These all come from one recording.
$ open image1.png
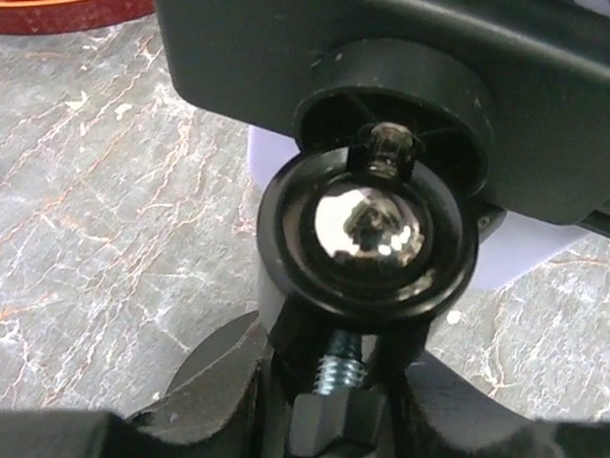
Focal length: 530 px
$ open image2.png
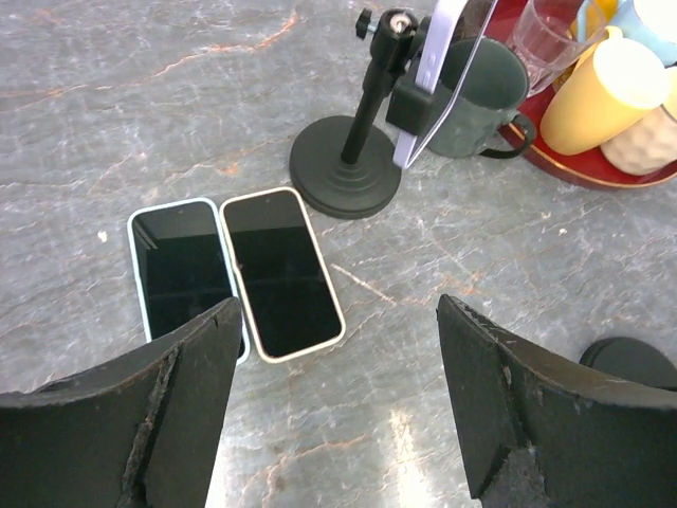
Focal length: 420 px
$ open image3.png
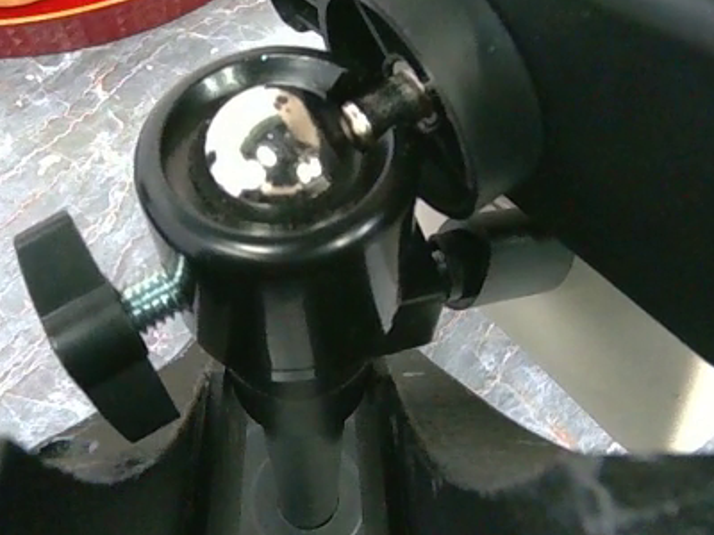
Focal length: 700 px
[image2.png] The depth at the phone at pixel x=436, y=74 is 215 mm.
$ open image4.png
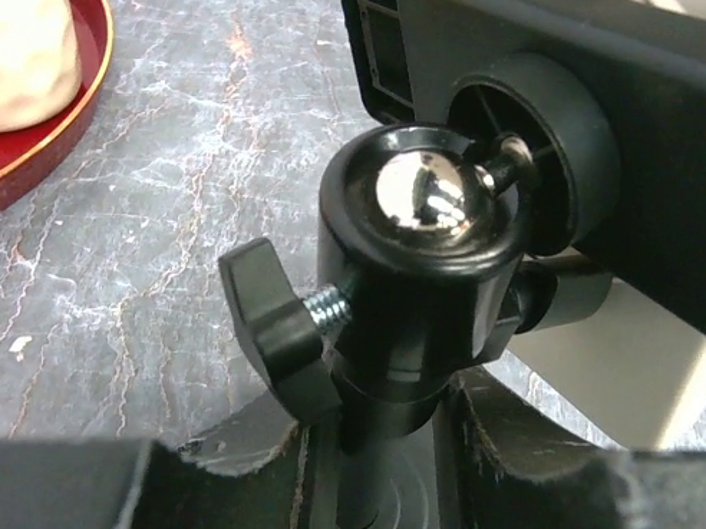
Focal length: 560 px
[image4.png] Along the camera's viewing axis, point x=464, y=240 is 70 mm out.
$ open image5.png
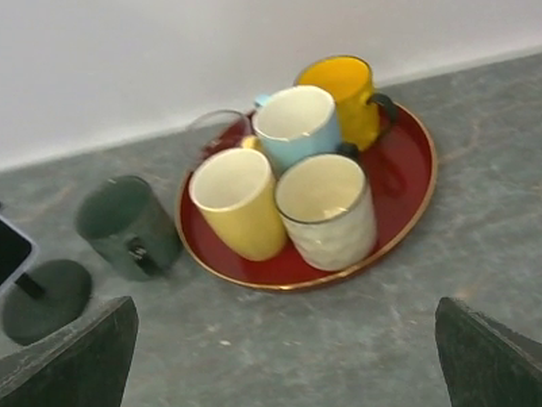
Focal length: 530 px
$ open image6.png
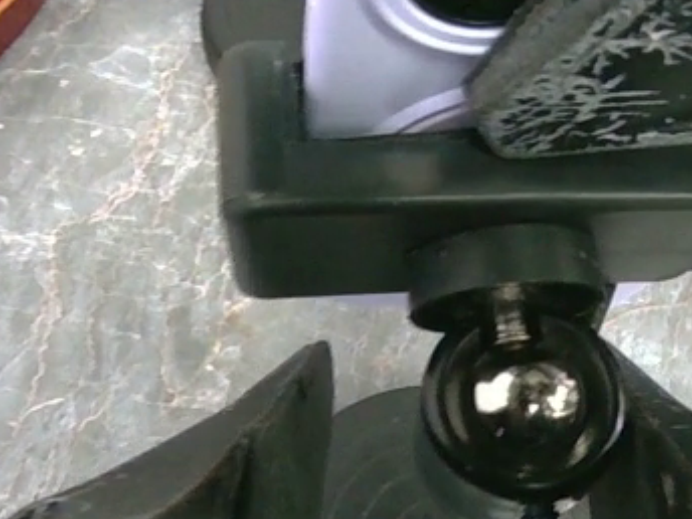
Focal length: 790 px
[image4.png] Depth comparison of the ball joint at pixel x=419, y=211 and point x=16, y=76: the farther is point x=16, y=76.
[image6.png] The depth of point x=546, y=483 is 89 mm.
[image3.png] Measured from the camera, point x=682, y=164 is 64 mm away.
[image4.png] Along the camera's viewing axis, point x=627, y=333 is 105 mm out.
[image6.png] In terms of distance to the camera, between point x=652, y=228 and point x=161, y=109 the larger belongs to point x=161, y=109.
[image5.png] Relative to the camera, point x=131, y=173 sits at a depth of 745 mm.
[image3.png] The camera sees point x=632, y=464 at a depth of 36 mm.
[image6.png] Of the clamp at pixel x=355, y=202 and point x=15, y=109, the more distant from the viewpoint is point x=15, y=109.
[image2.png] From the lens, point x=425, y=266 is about 400 mm away.
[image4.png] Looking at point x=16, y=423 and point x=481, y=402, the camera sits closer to point x=481, y=402.
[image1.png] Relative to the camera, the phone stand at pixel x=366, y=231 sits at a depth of 72 mm.
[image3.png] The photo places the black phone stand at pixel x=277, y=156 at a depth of 72 mm.
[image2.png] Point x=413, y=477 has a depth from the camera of 335 mm.
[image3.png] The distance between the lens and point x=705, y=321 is 74 mm.
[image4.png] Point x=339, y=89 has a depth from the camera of 362 mm.
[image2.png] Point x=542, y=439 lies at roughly 73 mm from the camera.
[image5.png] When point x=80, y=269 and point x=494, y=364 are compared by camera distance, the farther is point x=80, y=269.
